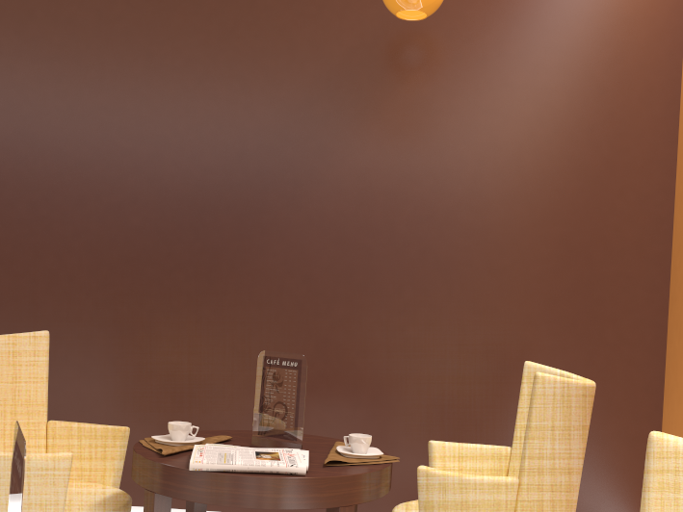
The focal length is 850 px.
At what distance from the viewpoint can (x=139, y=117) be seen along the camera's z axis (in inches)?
174

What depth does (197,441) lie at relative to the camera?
2.85 meters

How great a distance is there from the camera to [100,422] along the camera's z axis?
432 cm

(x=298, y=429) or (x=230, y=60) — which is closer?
(x=298, y=429)

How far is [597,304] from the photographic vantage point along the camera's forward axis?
4214 mm

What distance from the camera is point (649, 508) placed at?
1.32m

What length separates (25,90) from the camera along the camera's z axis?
4.38 metres

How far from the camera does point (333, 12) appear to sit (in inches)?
175

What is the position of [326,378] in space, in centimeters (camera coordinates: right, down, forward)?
(-8, 62, 432)

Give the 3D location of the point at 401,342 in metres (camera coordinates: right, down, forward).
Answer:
(0.30, 0.44, 4.31)

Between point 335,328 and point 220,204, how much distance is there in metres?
0.87

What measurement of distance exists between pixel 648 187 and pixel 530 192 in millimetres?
571

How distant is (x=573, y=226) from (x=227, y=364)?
1872 mm

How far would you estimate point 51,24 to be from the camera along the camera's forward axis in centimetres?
441

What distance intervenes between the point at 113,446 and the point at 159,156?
5.70ft

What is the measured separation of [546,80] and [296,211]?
142 centimetres

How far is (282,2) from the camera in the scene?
4454 mm

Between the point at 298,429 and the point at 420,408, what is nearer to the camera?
the point at 298,429

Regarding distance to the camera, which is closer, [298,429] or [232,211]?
[298,429]

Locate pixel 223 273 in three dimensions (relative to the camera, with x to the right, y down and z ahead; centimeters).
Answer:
(-60, 9, 438)

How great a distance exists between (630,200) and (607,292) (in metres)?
0.47
